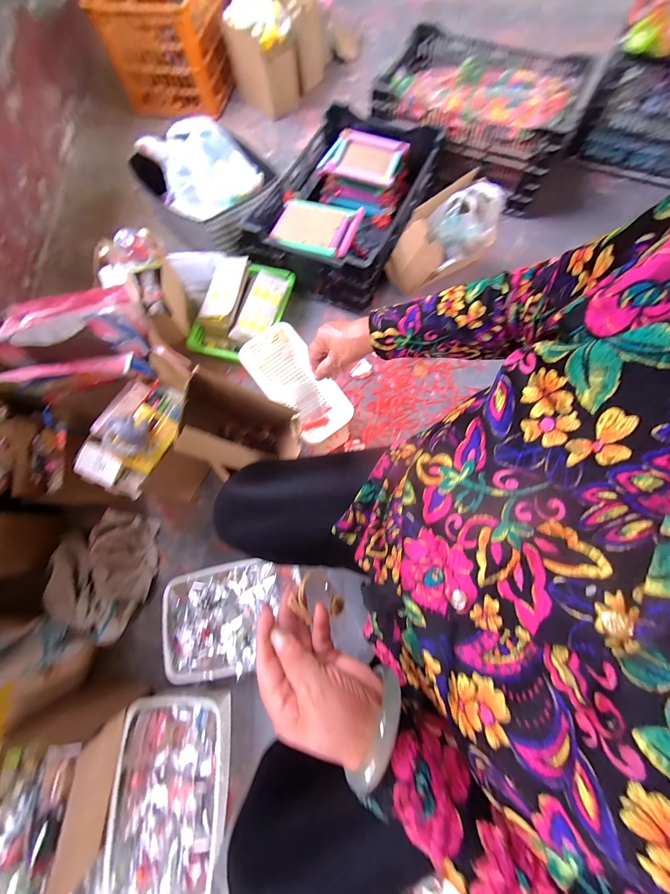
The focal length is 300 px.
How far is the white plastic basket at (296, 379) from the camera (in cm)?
68.3
